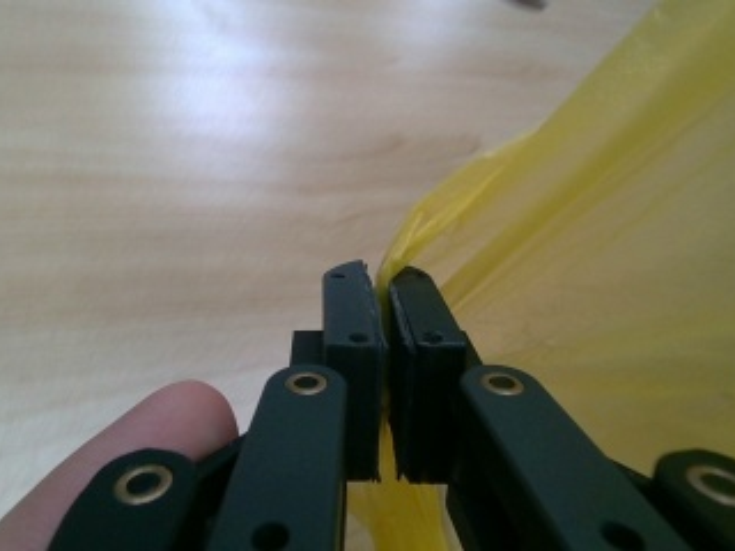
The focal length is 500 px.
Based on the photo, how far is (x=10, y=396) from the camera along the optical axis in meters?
0.114

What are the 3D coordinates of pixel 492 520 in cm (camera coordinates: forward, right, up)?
(7.1, 1.7, -3.4)

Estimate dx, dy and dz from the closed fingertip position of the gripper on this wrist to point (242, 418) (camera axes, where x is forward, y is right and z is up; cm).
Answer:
(1.5, -3.4, -3.0)

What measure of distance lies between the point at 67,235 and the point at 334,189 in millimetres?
94

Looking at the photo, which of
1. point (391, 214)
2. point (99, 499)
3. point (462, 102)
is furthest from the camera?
point (462, 102)

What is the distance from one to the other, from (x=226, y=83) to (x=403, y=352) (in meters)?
0.171

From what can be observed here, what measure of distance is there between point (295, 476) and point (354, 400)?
0.088ft

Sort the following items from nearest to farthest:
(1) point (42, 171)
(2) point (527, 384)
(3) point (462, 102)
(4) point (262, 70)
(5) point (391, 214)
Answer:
(2) point (527, 384) < (1) point (42, 171) < (5) point (391, 214) < (4) point (262, 70) < (3) point (462, 102)

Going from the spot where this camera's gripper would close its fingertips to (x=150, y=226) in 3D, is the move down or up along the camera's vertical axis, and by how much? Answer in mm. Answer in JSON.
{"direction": "up", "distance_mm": 23}

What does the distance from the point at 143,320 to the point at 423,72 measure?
0.654ft

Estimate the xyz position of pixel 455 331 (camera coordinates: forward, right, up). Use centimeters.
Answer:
(8.4, 1.4, -0.9)

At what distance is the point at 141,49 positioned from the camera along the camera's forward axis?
20.6 cm

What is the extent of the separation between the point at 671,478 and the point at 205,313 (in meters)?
0.119

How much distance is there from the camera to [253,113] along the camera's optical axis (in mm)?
204

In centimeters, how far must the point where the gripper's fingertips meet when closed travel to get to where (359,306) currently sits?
2.3

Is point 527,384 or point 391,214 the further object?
point 391,214

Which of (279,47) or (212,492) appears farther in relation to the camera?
(279,47)

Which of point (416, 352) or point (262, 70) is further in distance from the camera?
point (262, 70)

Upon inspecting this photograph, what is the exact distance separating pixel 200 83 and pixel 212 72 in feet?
0.036

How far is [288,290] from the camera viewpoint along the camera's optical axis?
0.159 m

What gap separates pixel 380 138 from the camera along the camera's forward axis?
0.723ft

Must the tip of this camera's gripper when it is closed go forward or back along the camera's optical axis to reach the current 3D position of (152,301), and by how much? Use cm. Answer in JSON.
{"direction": "forward", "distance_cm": 2.7}

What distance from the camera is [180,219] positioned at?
161 mm

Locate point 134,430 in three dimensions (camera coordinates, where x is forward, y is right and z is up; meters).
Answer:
(0.075, -0.036, -0.024)

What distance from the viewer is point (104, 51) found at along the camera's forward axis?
19.7 cm

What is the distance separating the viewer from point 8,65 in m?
0.176

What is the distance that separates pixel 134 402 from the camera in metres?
0.124
